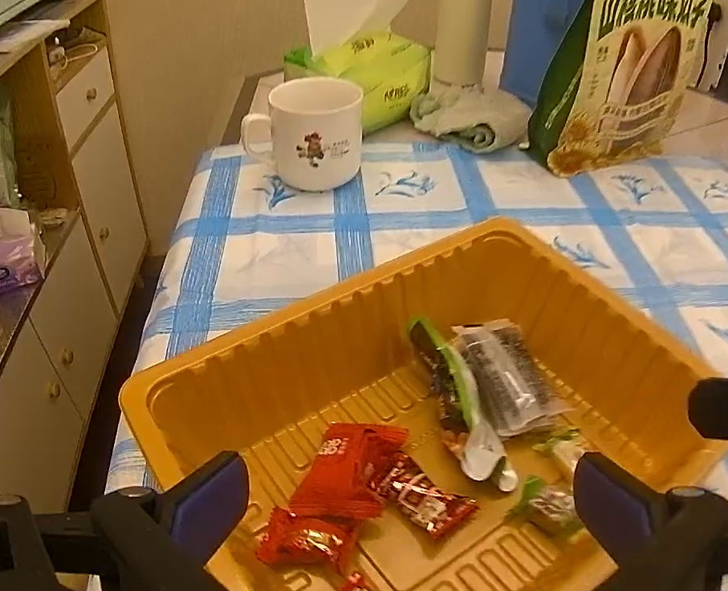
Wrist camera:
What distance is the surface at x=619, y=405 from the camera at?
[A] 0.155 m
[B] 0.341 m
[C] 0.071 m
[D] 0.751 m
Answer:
B
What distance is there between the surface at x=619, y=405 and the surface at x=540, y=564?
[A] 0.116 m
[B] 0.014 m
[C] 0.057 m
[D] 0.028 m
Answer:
A
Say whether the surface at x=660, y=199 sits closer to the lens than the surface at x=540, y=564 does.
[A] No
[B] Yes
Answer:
A
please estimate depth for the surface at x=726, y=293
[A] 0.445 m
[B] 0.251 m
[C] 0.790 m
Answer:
A
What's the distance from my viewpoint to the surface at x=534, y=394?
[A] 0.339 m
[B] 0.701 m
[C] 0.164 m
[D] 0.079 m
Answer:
A
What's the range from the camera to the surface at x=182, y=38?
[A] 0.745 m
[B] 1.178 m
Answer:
B
